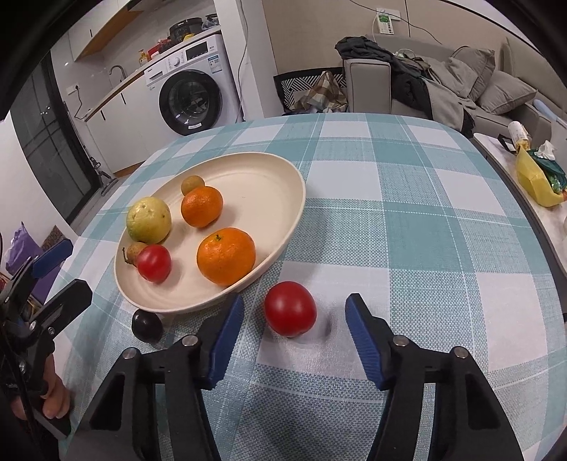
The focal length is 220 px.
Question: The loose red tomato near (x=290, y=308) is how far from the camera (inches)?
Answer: About 4.3 inches.

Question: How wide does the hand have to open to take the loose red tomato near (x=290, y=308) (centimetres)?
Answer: About 2.9 centimetres.

